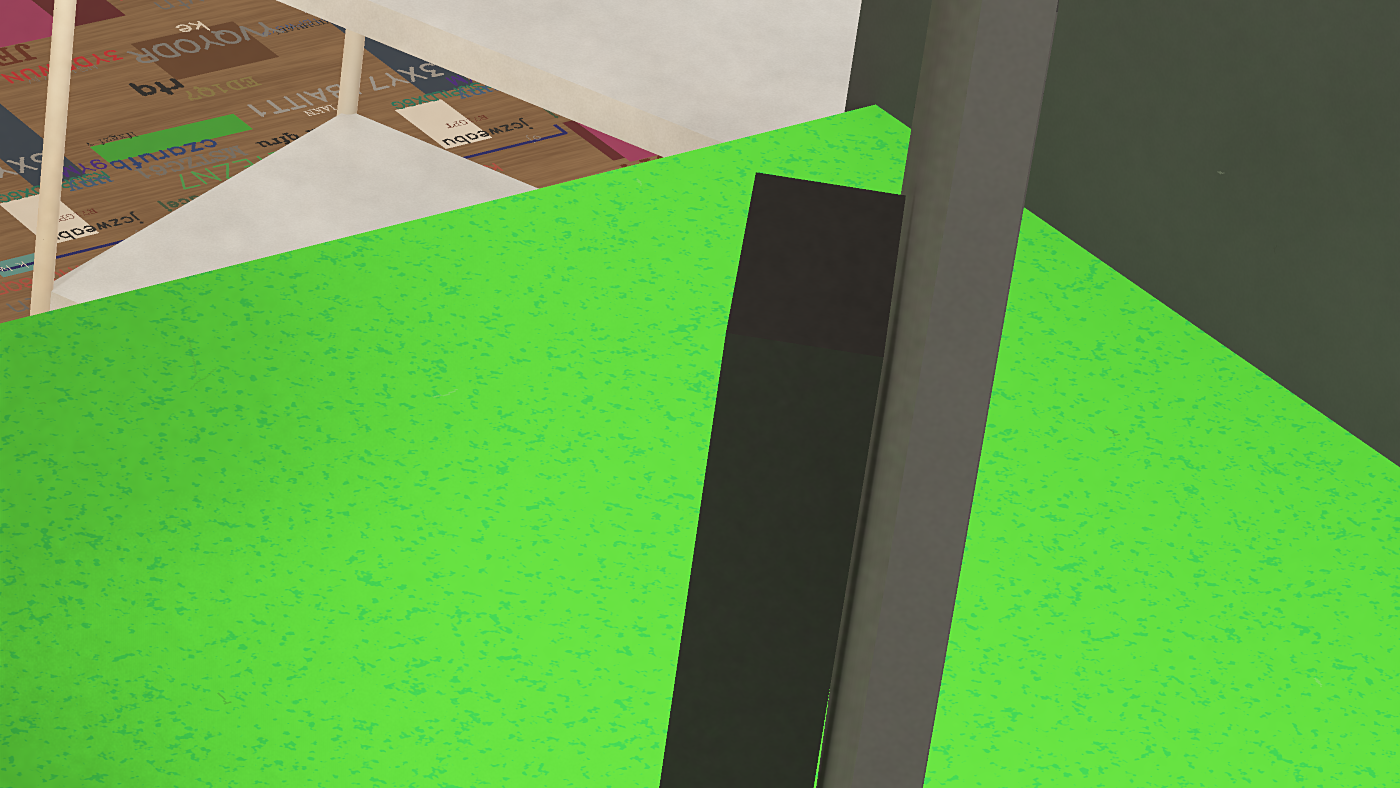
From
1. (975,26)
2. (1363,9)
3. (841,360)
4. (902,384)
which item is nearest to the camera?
(975,26)

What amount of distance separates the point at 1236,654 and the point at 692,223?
0.225 meters

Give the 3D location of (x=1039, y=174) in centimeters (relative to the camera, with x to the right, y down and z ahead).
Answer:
(9.0, -5.8, 156.5)

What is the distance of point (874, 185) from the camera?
5.162 ft

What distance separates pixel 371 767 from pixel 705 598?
370mm

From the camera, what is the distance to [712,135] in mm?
2034

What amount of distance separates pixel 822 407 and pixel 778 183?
5.5 cm

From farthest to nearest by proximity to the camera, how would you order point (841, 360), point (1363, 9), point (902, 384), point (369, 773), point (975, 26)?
1. point (1363, 9)
2. point (369, 773)
3. point (841, 360)
4. point (902, 384)
5. point (975, 26)

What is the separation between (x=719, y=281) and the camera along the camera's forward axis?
151.7 centimetres

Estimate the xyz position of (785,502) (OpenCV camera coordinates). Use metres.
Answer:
(0.014, 0.017, 0.935)

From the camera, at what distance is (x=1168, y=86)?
1.516 metres

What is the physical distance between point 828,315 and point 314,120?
258.2 cm

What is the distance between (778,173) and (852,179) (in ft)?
0.066

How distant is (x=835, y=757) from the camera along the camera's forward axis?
865mm

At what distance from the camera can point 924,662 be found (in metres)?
0.673

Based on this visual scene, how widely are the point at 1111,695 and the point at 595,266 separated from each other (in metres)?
0.217

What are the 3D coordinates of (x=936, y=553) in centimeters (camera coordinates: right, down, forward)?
(2.7, 1.8, 66.6)

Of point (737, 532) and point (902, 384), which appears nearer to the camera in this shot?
point (902, 384)

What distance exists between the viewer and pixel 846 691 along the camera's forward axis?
0.857m

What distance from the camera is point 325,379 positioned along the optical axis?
1.449m

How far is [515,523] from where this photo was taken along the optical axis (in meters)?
1.402

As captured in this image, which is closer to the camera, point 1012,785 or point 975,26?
point 975,26
